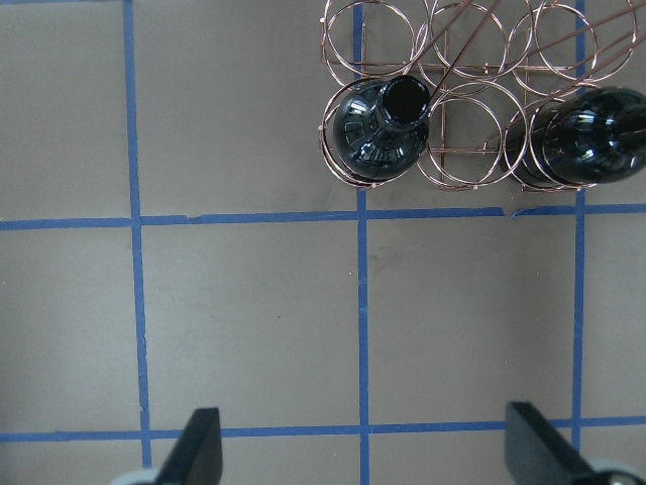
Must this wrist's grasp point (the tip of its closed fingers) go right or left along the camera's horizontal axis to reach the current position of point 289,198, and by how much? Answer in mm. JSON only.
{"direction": "left", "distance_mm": 54}

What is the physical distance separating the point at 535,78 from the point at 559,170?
176 mm

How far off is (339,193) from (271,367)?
206 mm

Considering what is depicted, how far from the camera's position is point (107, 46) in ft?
1.61

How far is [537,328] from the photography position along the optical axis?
1.687 ft

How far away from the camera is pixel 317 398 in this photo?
519mm

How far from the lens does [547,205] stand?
50.5 cm

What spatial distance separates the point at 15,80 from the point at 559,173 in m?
0.55

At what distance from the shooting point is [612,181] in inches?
13.82

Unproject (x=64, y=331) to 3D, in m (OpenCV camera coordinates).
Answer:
(-0.292, 0.102, 0.512)

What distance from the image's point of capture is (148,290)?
20.06 inches

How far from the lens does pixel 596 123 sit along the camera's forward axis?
1.093ft

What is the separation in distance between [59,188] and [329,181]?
11.48 inches

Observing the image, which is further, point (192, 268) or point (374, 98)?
point (192, 268)

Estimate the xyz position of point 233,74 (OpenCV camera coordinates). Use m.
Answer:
(-0.101, -0.175, 0.494)

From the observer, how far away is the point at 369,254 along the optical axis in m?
0.51

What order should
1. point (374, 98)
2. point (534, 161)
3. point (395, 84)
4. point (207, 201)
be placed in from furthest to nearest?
point (207, 201)
point (534, 161)
point (374, 98)
point (395, 84)

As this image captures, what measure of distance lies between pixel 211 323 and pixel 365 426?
0.21 m

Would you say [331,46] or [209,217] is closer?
[331,46]

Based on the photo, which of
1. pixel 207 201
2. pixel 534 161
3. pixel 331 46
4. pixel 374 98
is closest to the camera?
pixel 374 98

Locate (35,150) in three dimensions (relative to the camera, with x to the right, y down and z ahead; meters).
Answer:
(-0.315, -0.096, 0.498)

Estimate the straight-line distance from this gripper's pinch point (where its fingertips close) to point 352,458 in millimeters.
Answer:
409

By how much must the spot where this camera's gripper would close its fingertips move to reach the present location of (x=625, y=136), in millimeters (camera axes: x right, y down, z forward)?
(192, -130, 158)

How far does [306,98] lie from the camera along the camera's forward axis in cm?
49.6

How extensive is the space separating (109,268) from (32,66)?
0.750 feet

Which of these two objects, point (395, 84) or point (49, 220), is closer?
point (395, 84)

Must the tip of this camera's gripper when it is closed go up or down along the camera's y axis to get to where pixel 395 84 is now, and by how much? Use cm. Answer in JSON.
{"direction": "up", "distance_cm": 14.4}
